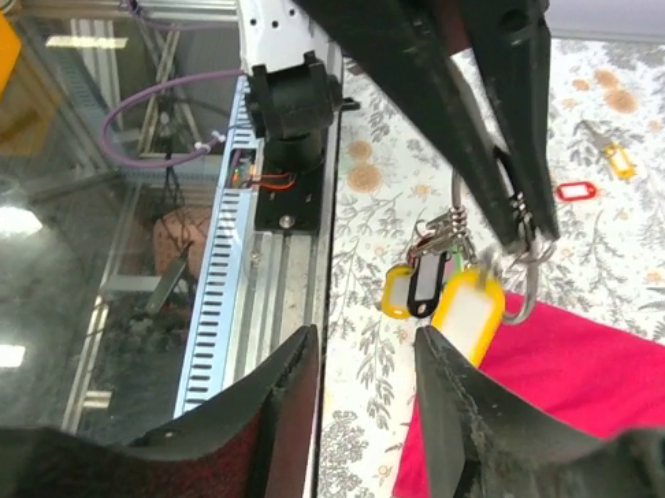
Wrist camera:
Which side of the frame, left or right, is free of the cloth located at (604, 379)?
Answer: left
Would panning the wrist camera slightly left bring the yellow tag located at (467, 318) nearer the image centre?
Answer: no
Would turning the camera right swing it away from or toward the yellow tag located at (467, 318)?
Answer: toward
